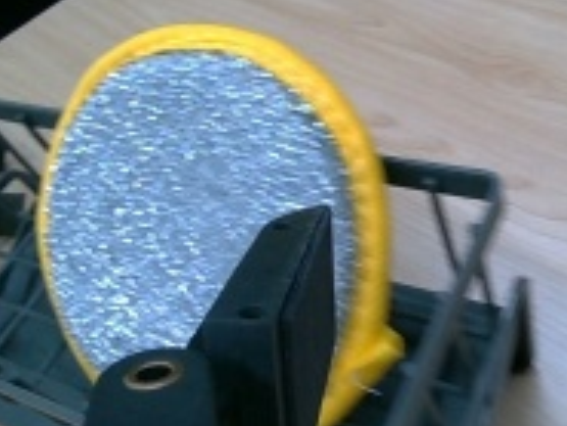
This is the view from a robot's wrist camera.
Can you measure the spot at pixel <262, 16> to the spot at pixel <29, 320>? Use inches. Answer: I get 9.8 in.
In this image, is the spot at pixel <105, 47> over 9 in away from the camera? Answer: Yep
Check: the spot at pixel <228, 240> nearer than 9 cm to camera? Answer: Nope
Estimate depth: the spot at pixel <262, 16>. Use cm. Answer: The spot at pixel <262, 16> sits about 45.2 cm away.
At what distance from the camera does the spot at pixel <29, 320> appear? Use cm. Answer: Roughly 29.5 cm from the viewpoint.
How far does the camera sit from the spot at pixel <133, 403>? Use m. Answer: The spot at pixel <133, 403> sits about 0.069 m away.
